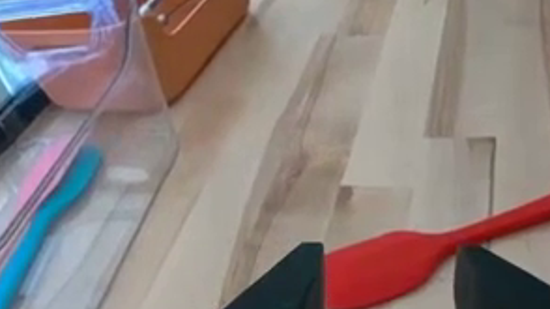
Prompt: Estimate depth: the spot at pixel x=23, y=210. [cm] Reply in plain English.
Response: The spot at pixel x=23, y=210 appears at a camera distance of 39.8 cm.

Prompt: How much distance separates the camera from the spot at pixel x=431, y=85? [cm] Reply in plain English.
Response: Along the camera's viewing axis, the spot at pixel x=431, y=85 is 40.8 cm out.

Prompt: Pick the farther one: the spot at pixel x=406, y=266 or the spot at pixel x=156, y=190. Reply in plain English.
Response: Comparing the spot at pixel x=406, y=266 with the spot at pixel x=156, y=190, the object at greater depth is the spot at pixel x=156, y=190.

Prompt: is the spot at pixel x=36, y=278 behind the spot at pixel x=88, y=47 depth-wise
Response: No

Prompt: How much distance separates the camera from the spot at pixel x=399, y=47? [cm] Reply in plain English.
Response: From the lens, the spot at pixel x=399, y=47 is about 45.4 cm away.

